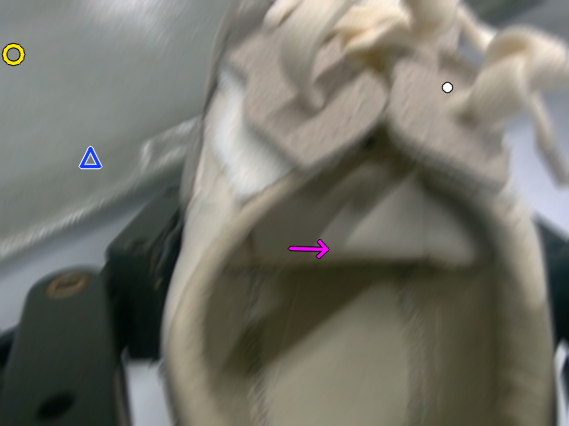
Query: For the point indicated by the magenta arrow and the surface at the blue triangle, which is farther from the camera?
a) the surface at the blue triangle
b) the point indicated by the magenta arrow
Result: a
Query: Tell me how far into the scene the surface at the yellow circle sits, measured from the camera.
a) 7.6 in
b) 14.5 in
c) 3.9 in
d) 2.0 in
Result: a
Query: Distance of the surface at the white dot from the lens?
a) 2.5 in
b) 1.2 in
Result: a
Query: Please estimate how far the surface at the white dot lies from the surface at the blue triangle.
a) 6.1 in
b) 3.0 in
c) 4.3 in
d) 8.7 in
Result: a
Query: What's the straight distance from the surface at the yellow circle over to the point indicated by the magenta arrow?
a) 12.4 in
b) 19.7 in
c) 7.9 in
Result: c
